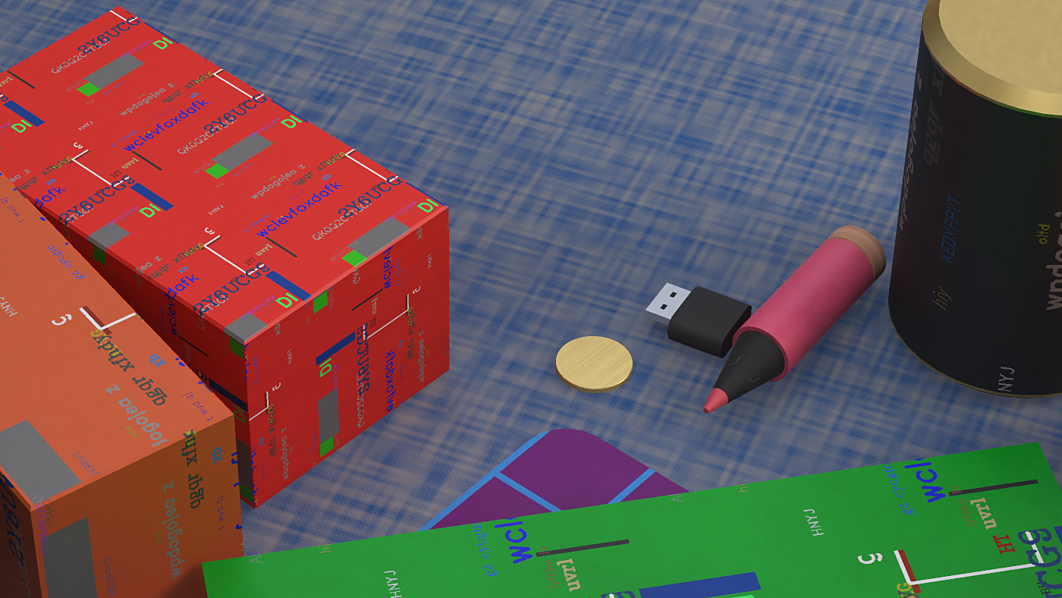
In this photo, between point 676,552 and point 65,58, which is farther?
point 65,58

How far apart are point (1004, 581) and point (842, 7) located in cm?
28.7

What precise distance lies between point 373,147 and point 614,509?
0.654 feet

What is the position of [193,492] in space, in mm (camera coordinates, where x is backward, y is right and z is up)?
(-766, -85, -49)

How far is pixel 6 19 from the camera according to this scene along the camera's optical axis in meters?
1.001

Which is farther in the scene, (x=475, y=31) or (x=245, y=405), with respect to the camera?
(x=475, y=31)

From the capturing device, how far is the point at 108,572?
0.763 m

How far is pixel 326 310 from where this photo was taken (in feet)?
2.671

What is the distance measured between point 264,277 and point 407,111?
168mm

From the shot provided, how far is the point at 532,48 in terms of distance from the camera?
993 millimetres

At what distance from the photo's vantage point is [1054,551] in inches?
31.07

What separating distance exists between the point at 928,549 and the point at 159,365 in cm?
20.5

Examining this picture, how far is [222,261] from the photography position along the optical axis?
816 millimetres

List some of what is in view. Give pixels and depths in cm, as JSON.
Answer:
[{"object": "plug", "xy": [699, 317], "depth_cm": 88.3}, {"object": "coin", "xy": [594, 364], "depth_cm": 87.7}]

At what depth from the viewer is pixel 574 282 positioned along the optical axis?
0.907 meters

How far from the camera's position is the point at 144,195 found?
83.6 centimetres

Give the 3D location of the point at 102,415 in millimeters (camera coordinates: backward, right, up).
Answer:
(-757, -107, -29)

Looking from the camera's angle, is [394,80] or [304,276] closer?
[304,276]
